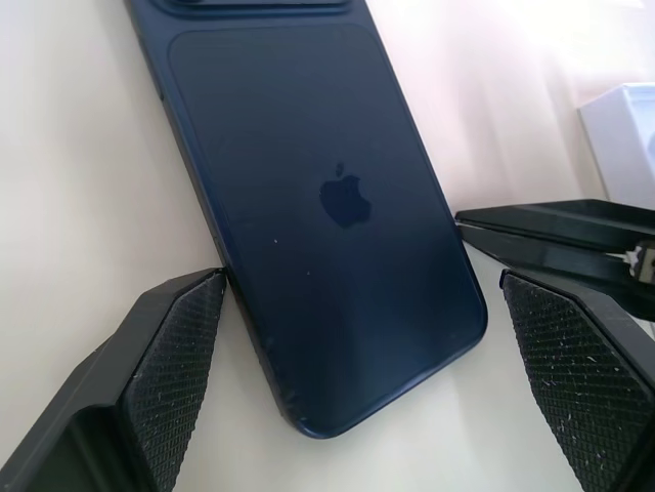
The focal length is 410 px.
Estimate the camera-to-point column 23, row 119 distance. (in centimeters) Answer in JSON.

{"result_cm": 8.6}

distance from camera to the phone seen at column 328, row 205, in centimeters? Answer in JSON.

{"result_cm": 10.7}

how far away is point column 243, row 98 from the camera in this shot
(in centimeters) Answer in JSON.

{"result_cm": 9.9}

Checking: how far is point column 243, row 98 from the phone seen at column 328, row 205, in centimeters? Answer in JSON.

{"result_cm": 3.4}

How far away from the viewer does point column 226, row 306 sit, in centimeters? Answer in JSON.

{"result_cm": 9.8}

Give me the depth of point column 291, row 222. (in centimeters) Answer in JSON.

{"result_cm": 10.1}

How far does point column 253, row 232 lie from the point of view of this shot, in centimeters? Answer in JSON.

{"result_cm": 9.5}

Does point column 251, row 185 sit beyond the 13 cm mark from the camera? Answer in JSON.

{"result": false}

